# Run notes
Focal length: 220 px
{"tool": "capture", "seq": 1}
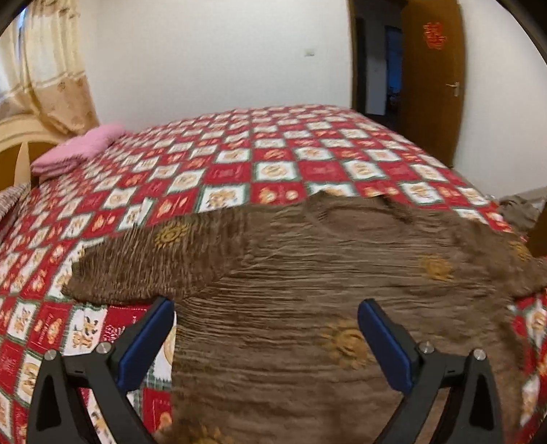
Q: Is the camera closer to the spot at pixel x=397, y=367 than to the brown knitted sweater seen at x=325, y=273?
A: yes
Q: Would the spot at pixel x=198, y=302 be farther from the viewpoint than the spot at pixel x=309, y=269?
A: no
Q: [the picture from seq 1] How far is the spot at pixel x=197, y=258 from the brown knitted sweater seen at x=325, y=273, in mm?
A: 156 millimetres
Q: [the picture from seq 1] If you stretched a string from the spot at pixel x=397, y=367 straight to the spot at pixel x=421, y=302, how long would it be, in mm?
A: 176 millimetres
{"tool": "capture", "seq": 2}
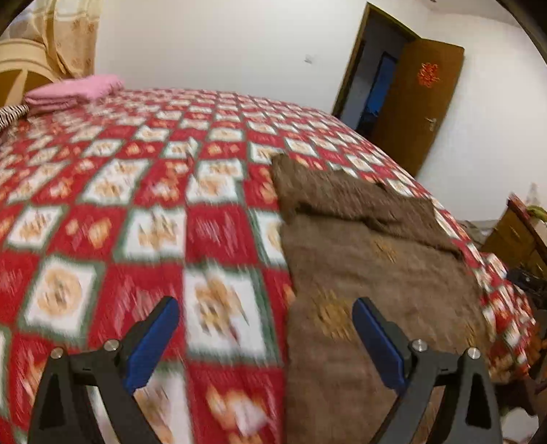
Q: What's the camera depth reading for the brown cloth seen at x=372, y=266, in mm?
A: 267 millimetres
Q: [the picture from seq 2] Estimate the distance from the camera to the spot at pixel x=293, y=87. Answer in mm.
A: 2012 millimetres
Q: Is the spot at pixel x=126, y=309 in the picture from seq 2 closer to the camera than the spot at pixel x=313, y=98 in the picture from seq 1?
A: yes
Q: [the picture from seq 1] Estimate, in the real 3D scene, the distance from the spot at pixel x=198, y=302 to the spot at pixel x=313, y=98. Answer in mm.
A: 2238 millimetres
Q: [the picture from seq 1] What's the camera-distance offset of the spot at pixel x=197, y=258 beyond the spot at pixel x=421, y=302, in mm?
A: 72 millimetres
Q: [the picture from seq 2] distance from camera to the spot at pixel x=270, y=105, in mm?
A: 1060 millimetres
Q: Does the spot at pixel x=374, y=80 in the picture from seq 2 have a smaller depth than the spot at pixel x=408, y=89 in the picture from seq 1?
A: no
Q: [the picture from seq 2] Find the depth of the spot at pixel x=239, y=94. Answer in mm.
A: 1171 millimetres
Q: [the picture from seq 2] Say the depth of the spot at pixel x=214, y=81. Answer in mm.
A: 1773 millimetres
